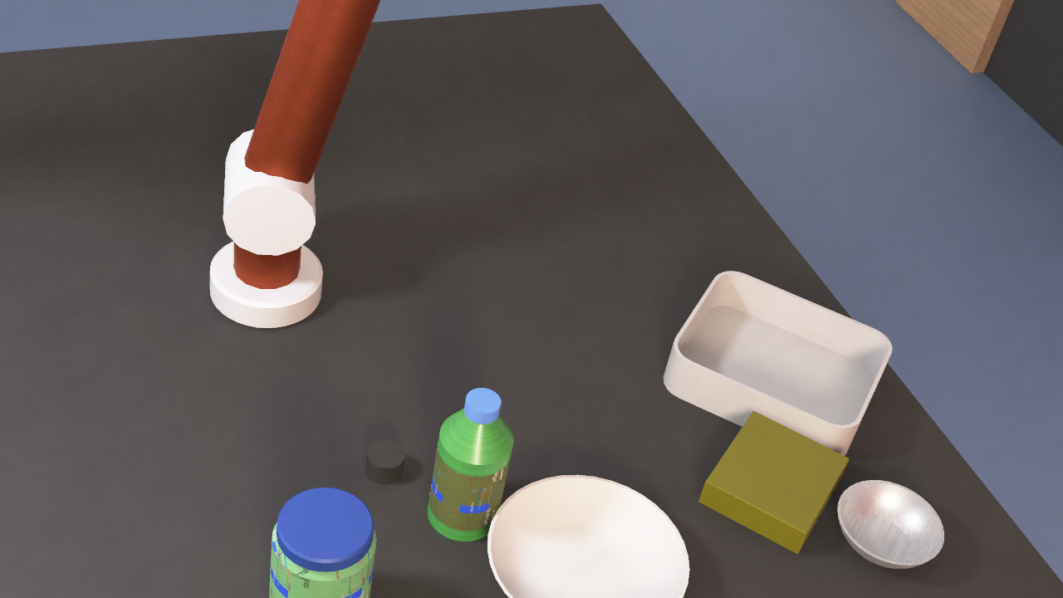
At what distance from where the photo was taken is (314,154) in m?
1.343

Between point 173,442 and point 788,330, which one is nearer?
point 173,442

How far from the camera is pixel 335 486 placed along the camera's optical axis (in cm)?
130.3

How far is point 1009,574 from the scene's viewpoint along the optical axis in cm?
134.8

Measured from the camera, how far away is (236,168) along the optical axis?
1368 mm

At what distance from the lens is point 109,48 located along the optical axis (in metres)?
1.768

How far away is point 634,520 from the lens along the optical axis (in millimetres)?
1302

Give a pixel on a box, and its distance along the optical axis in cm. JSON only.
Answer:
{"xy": [774, 481], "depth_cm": 134.9}

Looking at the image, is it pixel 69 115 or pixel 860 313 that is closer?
pixel 69 115

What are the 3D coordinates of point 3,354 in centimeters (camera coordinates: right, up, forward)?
(-50.2, -5.3, 136.3)

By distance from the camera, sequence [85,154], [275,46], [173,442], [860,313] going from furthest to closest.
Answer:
[860,313] → [275,46] → [85,154] → [173,442]

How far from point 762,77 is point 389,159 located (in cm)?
165.9

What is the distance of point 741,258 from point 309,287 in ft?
1.666

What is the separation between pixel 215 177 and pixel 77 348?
0.305m

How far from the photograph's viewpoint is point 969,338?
259.5 cm

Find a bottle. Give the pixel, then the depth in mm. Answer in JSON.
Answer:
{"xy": [470, 468], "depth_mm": 1215}

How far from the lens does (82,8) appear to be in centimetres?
296.0

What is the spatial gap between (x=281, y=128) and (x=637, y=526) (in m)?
0.488

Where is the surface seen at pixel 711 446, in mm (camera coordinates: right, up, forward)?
(178, -146, 1414)
